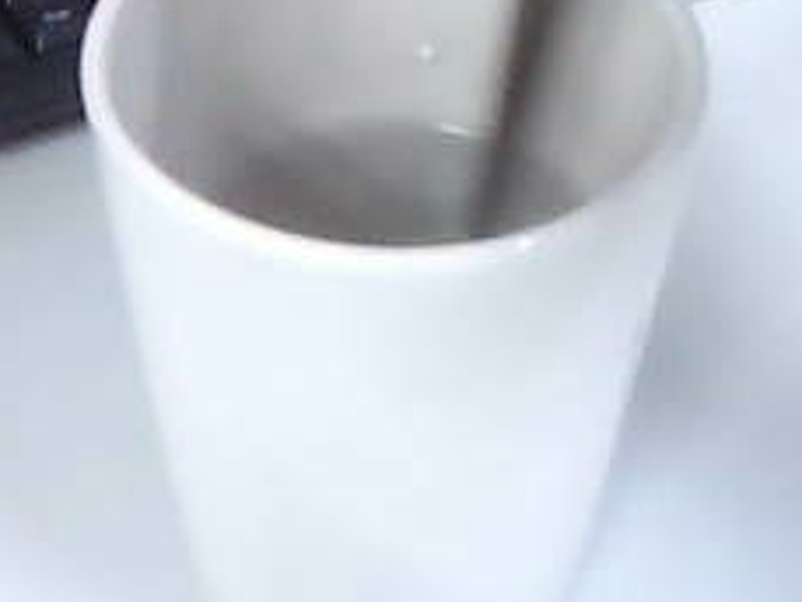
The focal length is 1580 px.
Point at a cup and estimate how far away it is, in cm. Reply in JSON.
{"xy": [390, 393], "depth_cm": 19.8}
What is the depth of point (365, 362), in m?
0.19
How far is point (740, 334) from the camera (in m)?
0.34
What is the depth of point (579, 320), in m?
0.20
